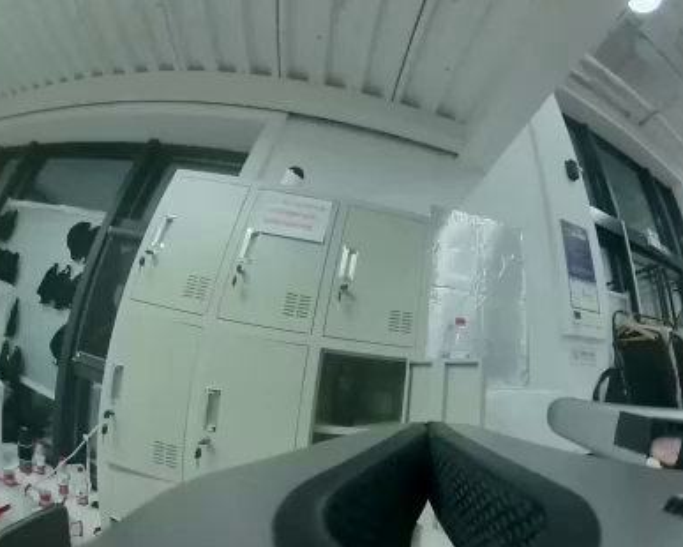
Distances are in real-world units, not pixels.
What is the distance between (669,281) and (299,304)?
436.8 cm

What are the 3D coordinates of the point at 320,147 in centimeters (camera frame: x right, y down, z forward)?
(-15.5, -76.8, 161.9)

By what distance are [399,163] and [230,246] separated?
3.912 ft

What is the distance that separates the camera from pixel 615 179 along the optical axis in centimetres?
237.0

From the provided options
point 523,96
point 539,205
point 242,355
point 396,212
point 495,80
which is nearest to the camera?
point 242,355

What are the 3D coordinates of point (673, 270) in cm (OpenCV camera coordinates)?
(434.5, -15.5, 180.9)

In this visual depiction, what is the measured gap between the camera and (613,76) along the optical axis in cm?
196.8

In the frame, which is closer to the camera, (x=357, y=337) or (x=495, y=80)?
(x=357, y=337)

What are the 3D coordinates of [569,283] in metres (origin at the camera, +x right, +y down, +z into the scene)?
(1.494, 0.042, 1.349)

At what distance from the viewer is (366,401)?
0.761 m

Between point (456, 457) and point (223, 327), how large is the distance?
2.607 ft

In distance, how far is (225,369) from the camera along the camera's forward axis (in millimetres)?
728

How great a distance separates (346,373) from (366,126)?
151.8 centimetres

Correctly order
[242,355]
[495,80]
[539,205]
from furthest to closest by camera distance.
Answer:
[539,205], [495,80], [242,355]

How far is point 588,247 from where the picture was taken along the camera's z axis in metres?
1.469

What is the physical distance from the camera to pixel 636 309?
1.582m

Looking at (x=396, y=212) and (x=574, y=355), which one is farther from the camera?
(x=574, y=355)

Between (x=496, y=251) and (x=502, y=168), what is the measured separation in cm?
113.6

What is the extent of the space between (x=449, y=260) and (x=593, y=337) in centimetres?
137.3

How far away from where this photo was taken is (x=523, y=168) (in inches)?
67.52

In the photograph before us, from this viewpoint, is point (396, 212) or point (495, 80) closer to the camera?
point (396, 212)

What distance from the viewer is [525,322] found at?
2.846ft

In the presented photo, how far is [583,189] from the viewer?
5.587 feet
